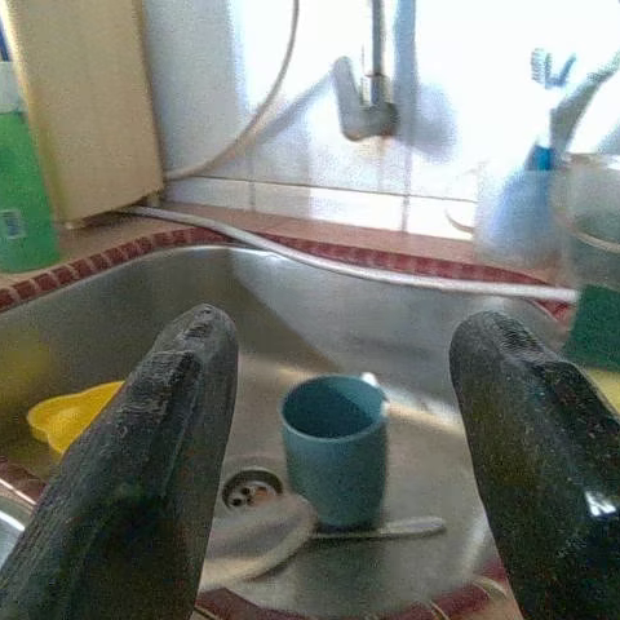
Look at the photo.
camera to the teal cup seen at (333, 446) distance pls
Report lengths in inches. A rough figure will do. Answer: approximately 14 inches
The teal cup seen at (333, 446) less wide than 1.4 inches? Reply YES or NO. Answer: NO
